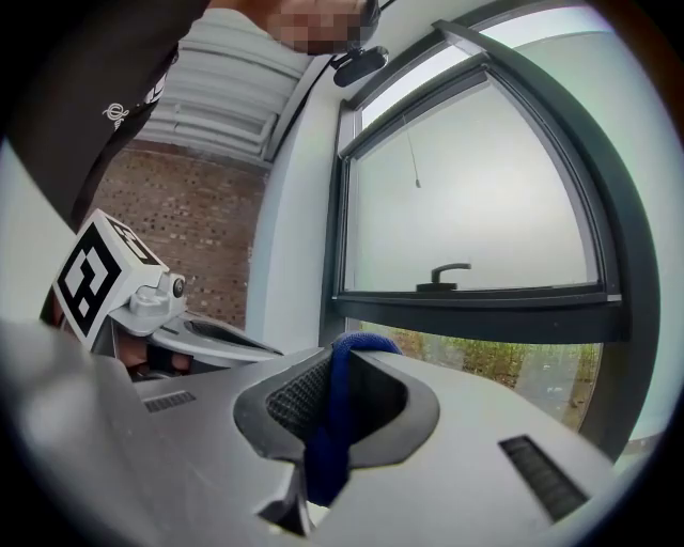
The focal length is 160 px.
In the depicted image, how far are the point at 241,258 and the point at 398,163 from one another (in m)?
1.638

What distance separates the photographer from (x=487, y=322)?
10.82 inches

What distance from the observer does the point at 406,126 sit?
518 mm

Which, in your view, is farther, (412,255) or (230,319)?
(230,319)

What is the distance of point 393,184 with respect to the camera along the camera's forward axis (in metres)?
0.576

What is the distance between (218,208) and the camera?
1385 millimetres

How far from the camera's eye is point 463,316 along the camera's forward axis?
1.047 ft

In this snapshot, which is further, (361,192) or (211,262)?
(211,262)

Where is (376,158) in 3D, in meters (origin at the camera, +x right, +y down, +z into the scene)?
(0.150, -0.534, 0.659)

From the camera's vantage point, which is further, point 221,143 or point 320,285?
point 221,143

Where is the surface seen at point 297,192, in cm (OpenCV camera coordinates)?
(-22.8, -38.5, 71.9)

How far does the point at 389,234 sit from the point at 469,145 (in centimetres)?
40.5

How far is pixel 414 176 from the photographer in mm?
503

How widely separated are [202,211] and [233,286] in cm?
87.3

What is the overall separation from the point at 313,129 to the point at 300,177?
0.394 metres

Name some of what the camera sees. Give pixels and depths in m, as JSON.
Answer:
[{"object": "cloth", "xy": [333, 412], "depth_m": 0.092}]

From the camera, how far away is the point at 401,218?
54.0cm

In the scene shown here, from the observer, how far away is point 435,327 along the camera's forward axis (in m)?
0.370
